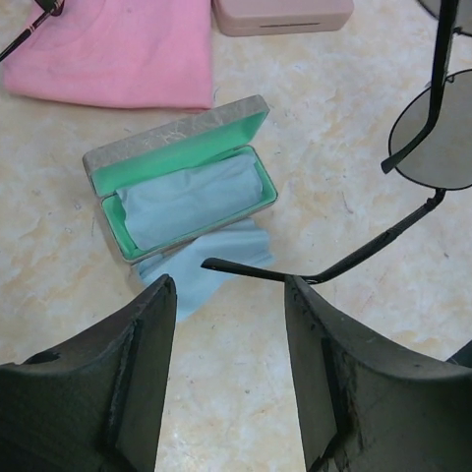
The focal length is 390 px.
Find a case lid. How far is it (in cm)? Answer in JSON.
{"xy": [180, 145], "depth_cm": 31.2}
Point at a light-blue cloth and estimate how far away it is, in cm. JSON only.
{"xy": [171, 206], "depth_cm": 36.4}
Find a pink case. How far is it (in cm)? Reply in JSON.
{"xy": [239, 17], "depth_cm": 41.3}
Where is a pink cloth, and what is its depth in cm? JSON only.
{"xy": [112, 53], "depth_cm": 37.9}
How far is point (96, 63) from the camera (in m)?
0.375
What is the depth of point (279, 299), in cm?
37.0
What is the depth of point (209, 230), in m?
0.365
